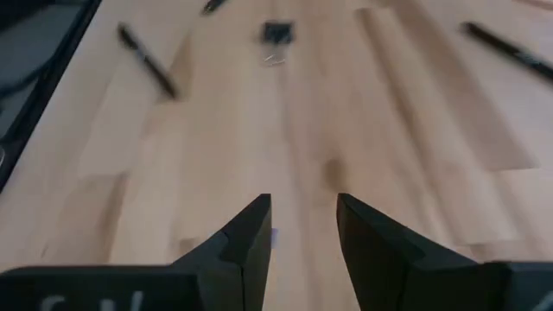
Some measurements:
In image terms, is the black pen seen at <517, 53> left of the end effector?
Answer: No.
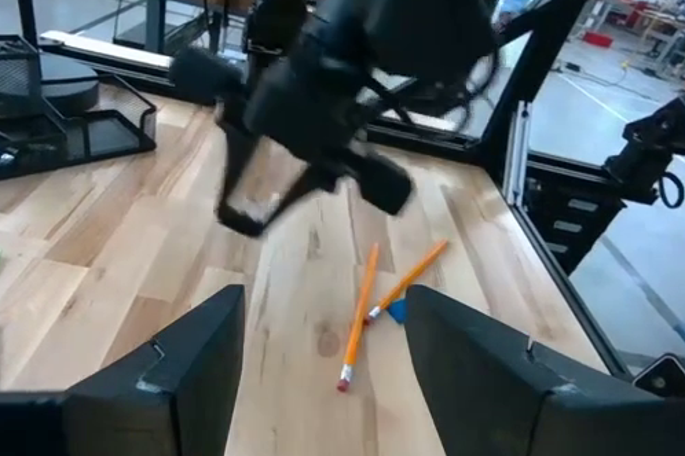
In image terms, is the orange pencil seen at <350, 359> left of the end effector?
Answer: No.
